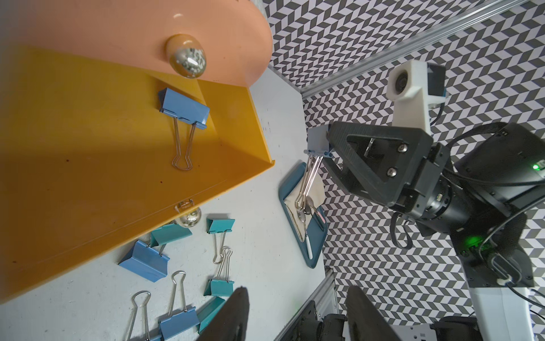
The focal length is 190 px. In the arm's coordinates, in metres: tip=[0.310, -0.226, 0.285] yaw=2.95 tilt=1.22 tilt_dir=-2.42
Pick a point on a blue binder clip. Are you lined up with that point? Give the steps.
Blue binder clip: at (186, 110)
Spot straight below the gripper: (94, 275)
Error right in the image ≈ 0.003 m
Error up in the image ≈ 0.170 m
Image right, in the arm's axes = (cos(yaw), sin(yaw)) = (cos(2.95), sin(2.95)) = (-0.982, 0.190)
Image up, in the arm's axes = (-sin(yaw), cos(yaw)) = (-0.190, -0.982)
Move = error right · image right + error up · image up = 0.003 · (-0.982, 0.190) + 0.170 · (-0.190, -0.982) = (-0.035, -0.166) m
Target = tip + move = (0.310, -0.226) + (-0.035, -0.166) = (0.275, -0.392) m
Length of the move = √((-0.035)² + (-0.166)²) = 0.170 m
Lined up (within 0.02 m)? 0.170 ≥ 0.02, so no
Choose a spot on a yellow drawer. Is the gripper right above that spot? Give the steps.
Yellow drawer: at (93, 186)
Spot straight below the gripper: (94, 275)
Error right in the image ≈ -0.047 m
Error up in the image ≈ 0.068 m
Image right, in the arm's axes = (cos(yaw), sin(yaw)) = (cos(2.95), sin(2.95)) = (-0.982, 0.190)
Image up, in the arm's axes = (-sin(yaw), cos(yaw)) = (-0.190, -0.982)
Move = error right · image right + error up · image up = -0.047 · (-0.982, 0.190) + 0.068 · (-0.190, -0.982) = (0.033, -0.076) m
Target = tip + move = (0.310, -0.226) + (0.033, -0.076) = (0.343, -0.302) m
Length of the move = √(0.033² + (-0.076)²) = 0.083 m
Lined up (within 0.02 m)? 0.083 ≥ 0.02, so no
